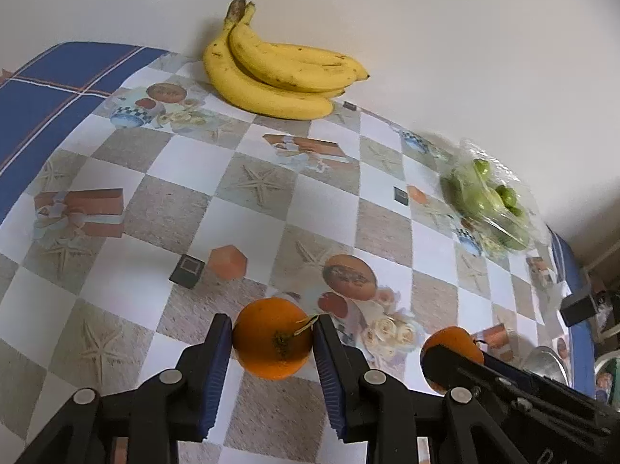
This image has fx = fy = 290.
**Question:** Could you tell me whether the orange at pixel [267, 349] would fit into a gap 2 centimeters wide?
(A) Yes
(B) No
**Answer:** B

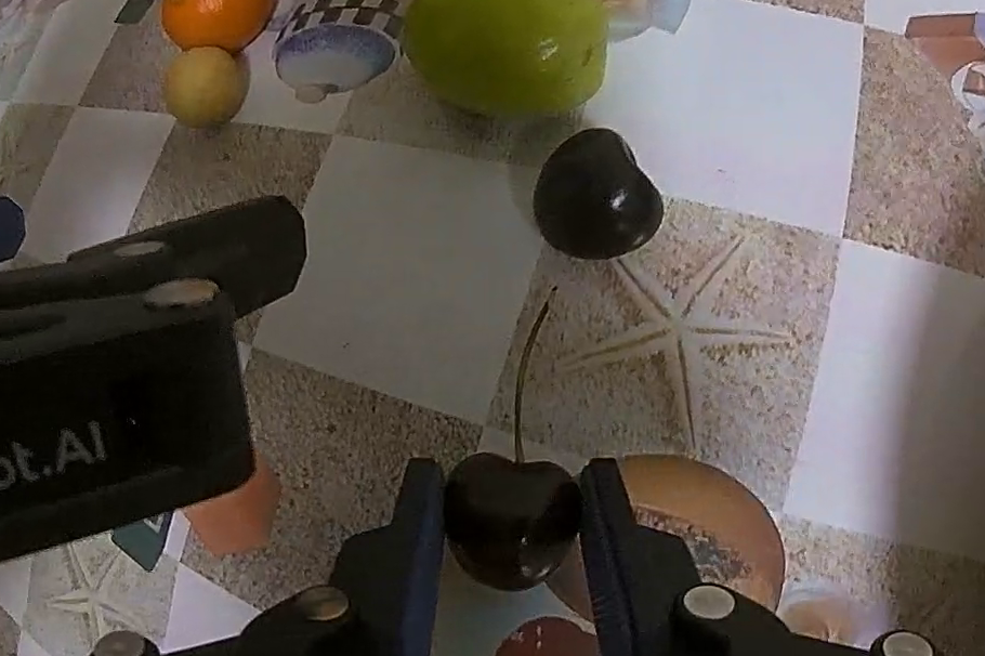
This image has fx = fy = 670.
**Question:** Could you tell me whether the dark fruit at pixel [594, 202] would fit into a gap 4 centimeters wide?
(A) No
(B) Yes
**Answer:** B

